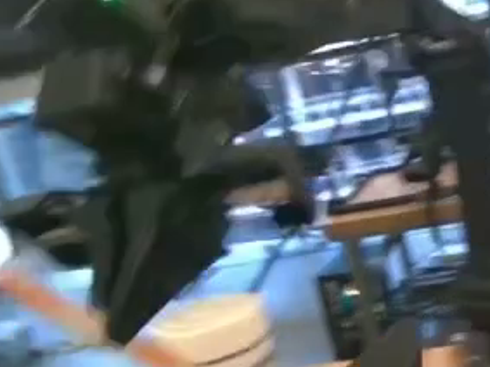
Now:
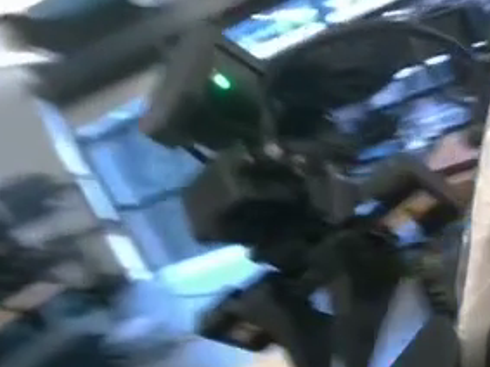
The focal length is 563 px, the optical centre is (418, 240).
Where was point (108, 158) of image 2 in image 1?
[0, 147]
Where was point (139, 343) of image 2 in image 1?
[3, 349]
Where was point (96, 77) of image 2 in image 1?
[11, 58]
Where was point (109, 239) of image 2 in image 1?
out of view
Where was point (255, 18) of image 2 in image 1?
hidden
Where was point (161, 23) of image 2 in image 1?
hidden
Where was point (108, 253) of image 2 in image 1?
out of view
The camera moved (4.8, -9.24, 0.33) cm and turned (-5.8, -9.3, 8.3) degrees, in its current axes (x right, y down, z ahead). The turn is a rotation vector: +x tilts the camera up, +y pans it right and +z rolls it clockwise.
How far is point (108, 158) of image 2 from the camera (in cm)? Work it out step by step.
Match in image 1: (0, 147)
Lens distortion: too large to triangulate
Estimated depth ~ 469.1 cm
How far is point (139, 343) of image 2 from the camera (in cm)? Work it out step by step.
Match in image 1: (3, 349)
Lens distortion: too large to triangulate
Estimated depth ~ 429.9 cm
